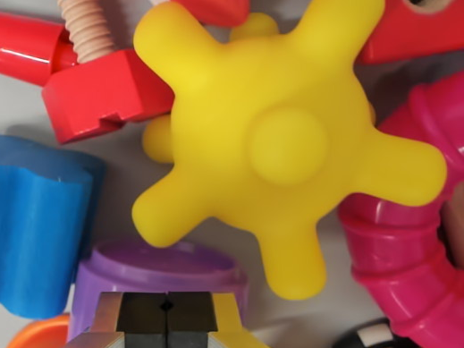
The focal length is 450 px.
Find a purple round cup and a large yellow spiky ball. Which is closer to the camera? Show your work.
Purple round cup: pixel (160, 275), depth ≈ 10.9 cm
Large yellow spiky ball: pixel (281, 141), depth ≈ 8.4 cm
Depths: 8.4 < 10.9
Answer: large yellow spiky ball
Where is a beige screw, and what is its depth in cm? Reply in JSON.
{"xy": [99, 86], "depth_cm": 11.3}
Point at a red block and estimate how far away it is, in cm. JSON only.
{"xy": [420, 15], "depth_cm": 10.3}
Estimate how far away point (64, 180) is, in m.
0.12
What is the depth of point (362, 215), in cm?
13.1
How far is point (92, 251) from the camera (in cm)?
12.2
